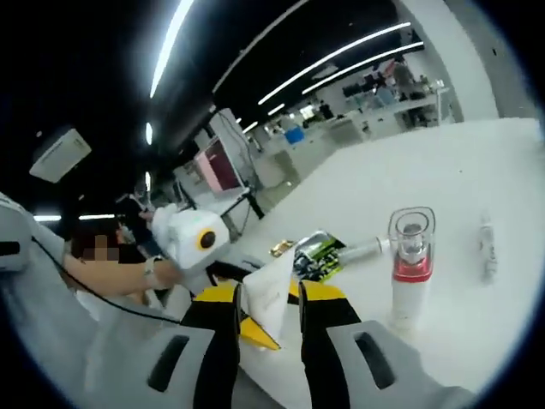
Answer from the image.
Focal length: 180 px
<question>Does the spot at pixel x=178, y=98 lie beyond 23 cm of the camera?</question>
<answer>Yep.</answer>
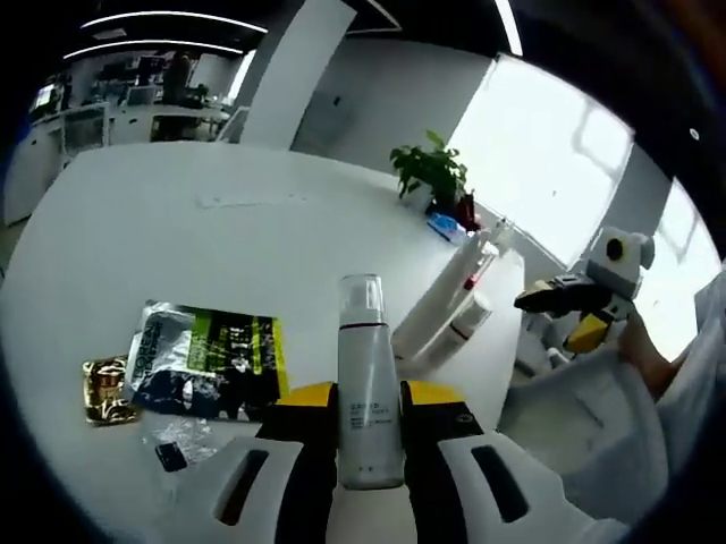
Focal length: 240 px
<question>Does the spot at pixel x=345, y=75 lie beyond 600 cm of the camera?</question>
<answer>Nope.</answer>
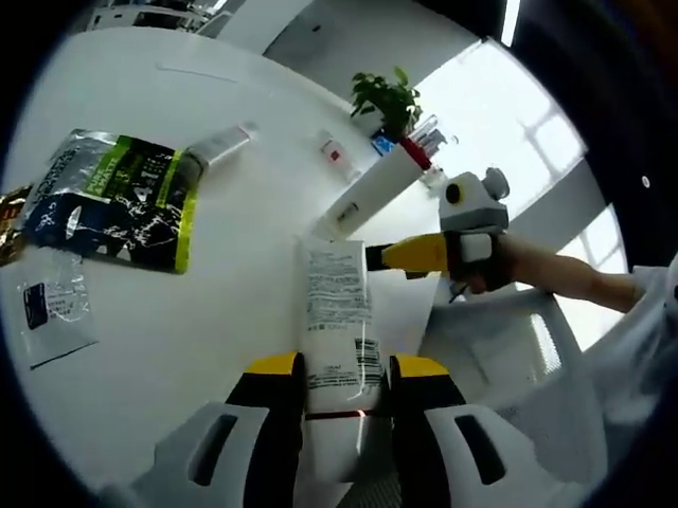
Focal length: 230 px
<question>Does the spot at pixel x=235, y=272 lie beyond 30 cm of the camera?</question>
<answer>Nope.</answer>
